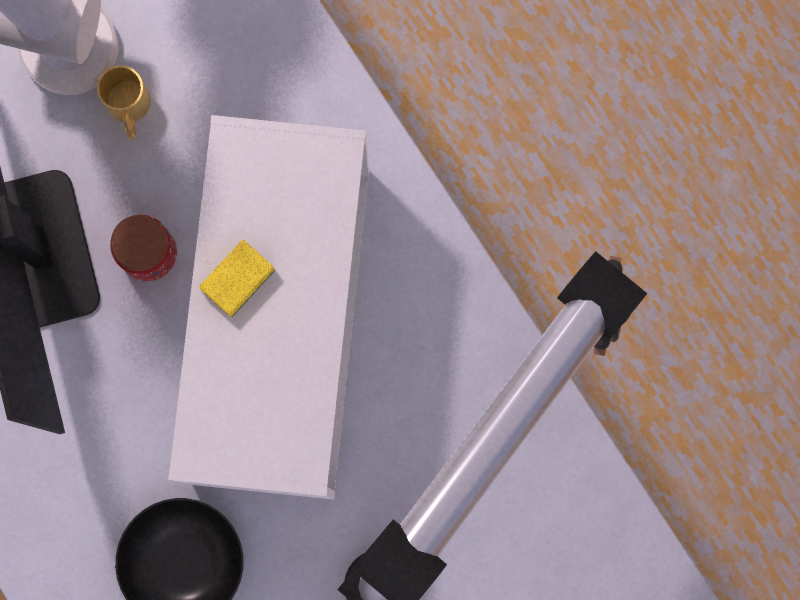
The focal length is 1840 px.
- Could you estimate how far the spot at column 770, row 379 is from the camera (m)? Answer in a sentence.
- In this image, the depth of the spot at column 770, row 379 is roughly 3.42m.
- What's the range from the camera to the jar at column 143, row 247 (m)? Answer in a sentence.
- The z-distance from the camera to the jar at column 143, row 247 is 2.58m.
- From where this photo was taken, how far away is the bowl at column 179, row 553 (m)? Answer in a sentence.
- The scene depth at the bowl at column 179, row 553 is 2.63m.
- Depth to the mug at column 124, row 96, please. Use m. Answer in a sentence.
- The camera is separated from the mug at column 124, row 96 by 2.71m.
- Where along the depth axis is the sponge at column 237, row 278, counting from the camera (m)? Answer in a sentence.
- By my estimate, the sponge at column 237, row 278 is 2.38m from the camera.
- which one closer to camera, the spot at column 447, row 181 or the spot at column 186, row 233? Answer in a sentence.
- Depth-wise, of the spot at column 447, row 181 and the spot at column 186, row 233, the nearer is the spot at column 186, row 233.
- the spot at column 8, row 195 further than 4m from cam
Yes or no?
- no
